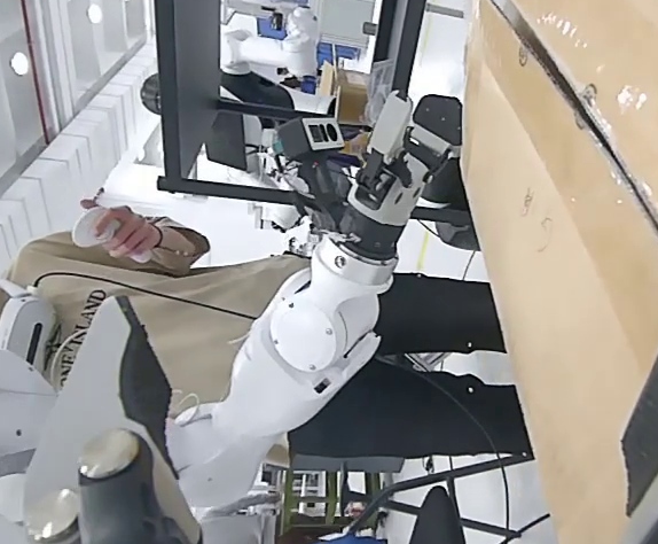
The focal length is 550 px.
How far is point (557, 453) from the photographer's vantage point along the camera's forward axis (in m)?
0.19

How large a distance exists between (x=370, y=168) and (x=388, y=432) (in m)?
0.57

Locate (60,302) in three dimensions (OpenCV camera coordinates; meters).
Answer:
(-0.467, 0.060, 1.059)

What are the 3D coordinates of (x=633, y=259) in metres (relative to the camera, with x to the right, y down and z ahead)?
(0.080, -0.001, 0.138)

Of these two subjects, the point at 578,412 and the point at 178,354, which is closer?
the point at 578,412

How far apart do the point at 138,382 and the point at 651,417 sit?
8.7cm

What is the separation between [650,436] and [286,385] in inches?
20.21

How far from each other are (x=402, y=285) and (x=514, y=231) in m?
0.75

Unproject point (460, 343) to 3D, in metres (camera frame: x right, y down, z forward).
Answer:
(0.229, 0.143, 0.986)

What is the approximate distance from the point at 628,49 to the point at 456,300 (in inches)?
34.10

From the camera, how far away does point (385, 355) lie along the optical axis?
96.7cm

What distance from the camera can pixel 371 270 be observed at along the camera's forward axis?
0.50 metres

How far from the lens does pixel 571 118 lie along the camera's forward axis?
17.6cm

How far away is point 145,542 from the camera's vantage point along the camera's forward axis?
7.5 centimetres

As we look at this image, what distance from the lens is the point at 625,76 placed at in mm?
145

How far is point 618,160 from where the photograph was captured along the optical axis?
14.7cm

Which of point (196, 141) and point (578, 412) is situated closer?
point (578, 412)

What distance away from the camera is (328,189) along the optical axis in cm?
52.7

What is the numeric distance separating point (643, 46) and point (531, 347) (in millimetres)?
124

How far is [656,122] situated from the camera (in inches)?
5.11
